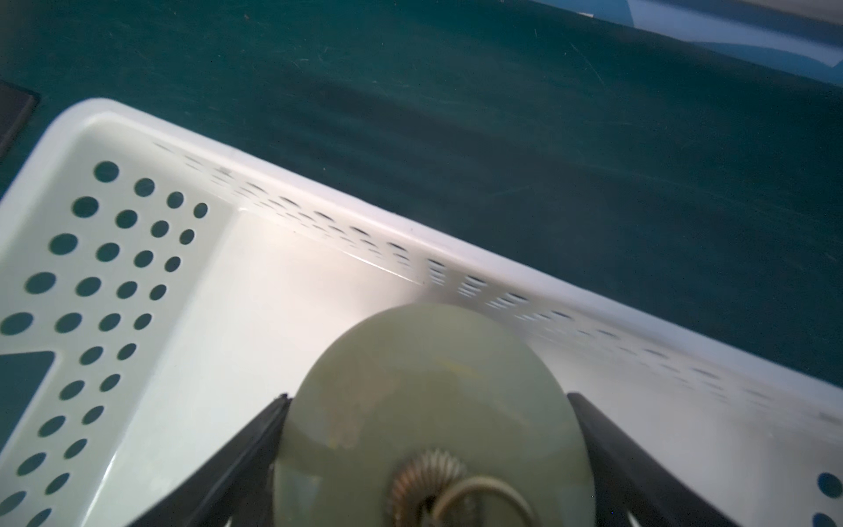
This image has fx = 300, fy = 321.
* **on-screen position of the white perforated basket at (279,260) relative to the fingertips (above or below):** above
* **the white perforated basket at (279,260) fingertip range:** 12 cm
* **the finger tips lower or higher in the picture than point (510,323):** lower
